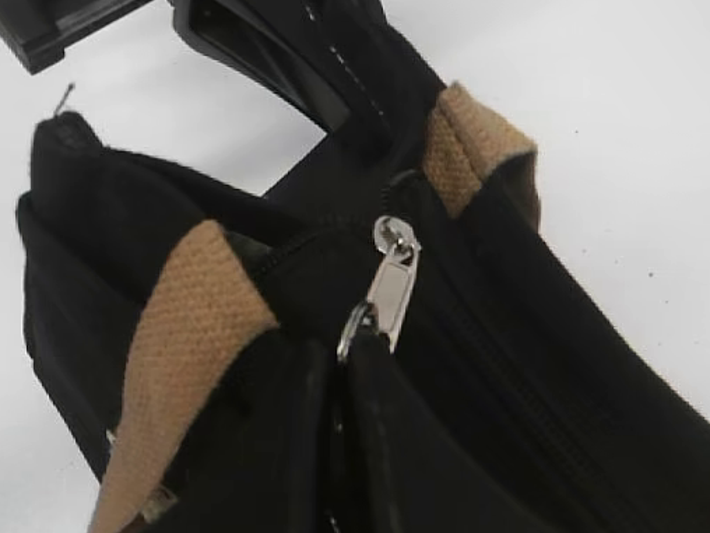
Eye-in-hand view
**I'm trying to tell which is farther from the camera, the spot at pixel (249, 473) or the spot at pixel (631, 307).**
the spot at pixel (631, 307)

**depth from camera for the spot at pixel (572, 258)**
The spot at pixel (572, 258) sits about 34.9 centimeters away.

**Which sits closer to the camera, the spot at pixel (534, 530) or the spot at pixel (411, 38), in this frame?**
Pretty sure it's the spot at pixel (534, 530).

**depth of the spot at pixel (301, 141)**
Looks like 35.6 centimeters.

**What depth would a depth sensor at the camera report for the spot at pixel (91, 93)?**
Around 35.5 centimeters.

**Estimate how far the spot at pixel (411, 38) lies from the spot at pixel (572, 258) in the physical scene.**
Just about 14.7 centimeters.

